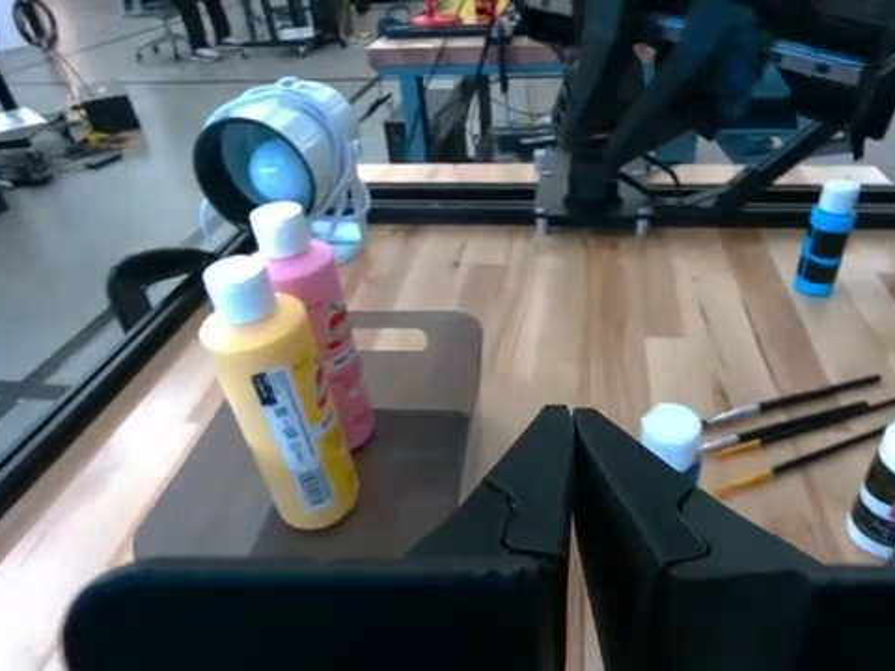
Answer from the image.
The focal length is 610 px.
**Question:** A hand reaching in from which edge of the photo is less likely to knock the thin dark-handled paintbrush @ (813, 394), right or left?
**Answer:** left

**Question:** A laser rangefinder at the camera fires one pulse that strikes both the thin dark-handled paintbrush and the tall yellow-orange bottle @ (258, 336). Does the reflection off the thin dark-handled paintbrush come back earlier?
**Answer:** no

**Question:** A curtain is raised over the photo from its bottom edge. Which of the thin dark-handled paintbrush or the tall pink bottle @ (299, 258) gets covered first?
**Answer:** the thin dark-handled paintbrush

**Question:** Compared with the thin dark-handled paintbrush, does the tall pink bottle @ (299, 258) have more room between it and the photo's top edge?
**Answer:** no

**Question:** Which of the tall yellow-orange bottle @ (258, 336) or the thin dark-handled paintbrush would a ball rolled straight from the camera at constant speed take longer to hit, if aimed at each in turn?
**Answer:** the thin dark-handled paintbrush

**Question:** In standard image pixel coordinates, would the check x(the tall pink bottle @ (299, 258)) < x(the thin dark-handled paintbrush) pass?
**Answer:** yes

